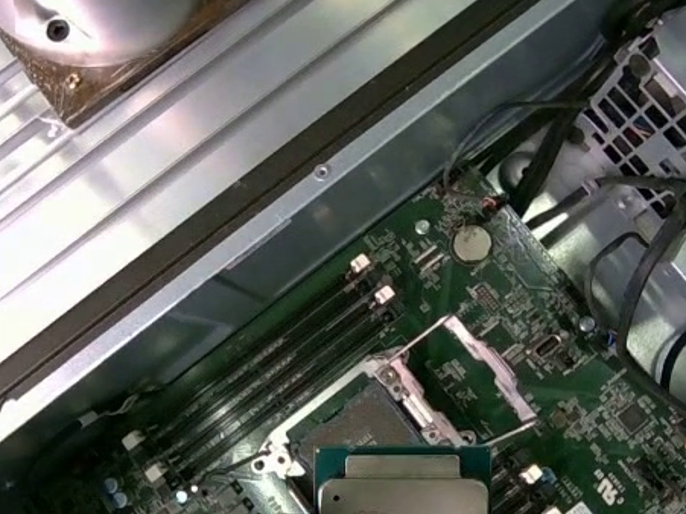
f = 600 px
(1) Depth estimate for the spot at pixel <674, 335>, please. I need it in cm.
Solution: Approximately 32 centimetres
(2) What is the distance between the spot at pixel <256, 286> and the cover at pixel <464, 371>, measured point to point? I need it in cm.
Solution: Approximately 12 centimetres
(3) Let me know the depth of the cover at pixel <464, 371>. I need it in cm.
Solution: Approximately 31 centimetres
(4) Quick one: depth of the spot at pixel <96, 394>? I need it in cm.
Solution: Approximately 27 centimetres
